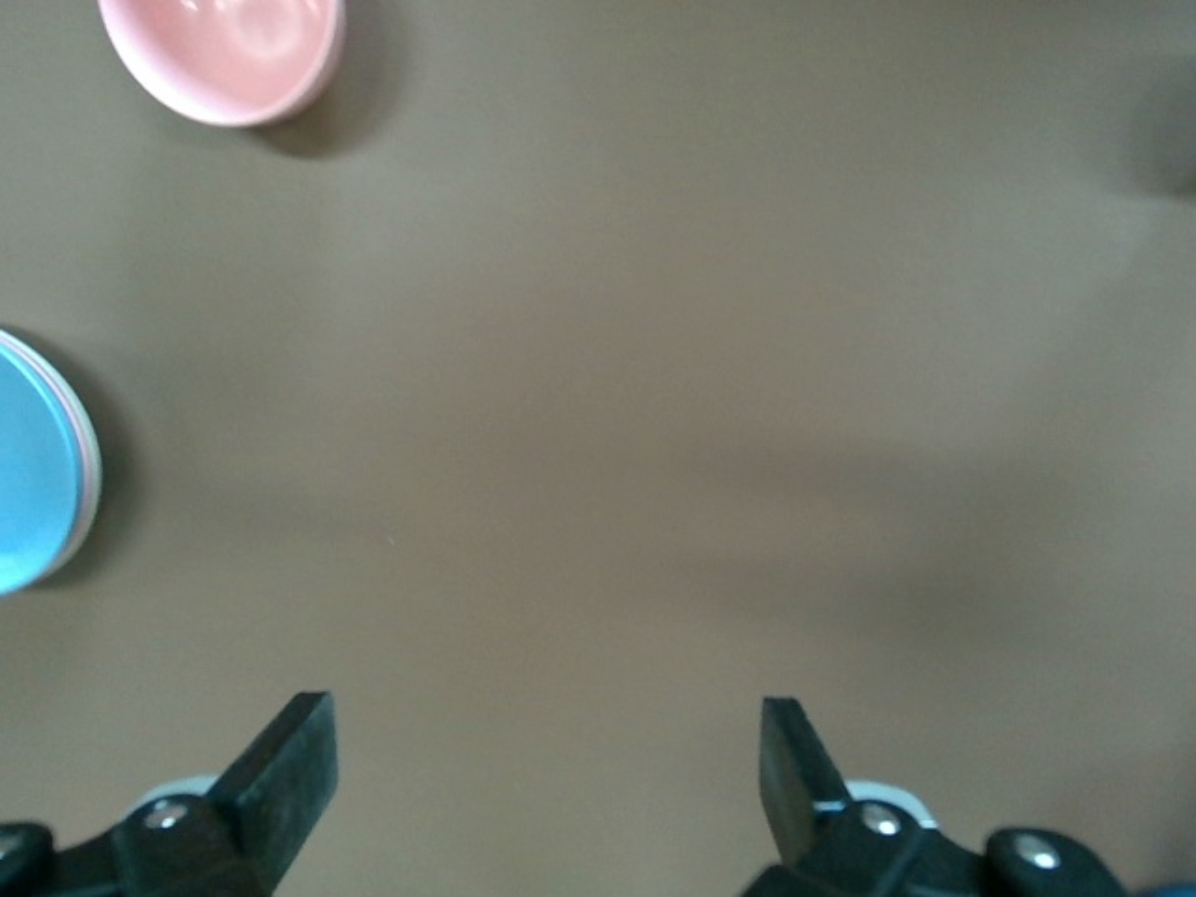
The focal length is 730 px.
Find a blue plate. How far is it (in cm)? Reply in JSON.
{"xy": [47, 438], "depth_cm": 50.2}
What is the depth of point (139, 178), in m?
0.48
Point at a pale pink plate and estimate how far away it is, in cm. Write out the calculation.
Position in the image: (230, 64)
Edge pixels: (126, 63), (335, 63)
Apparent span = 335 - 126 = 209 px
True span: about 11.8 cm
Depth = focal length * true span / apparent span = 730 * 11.8 / 209 = 41.2 cm
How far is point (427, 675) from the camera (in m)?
0.55
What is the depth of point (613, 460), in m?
0.50
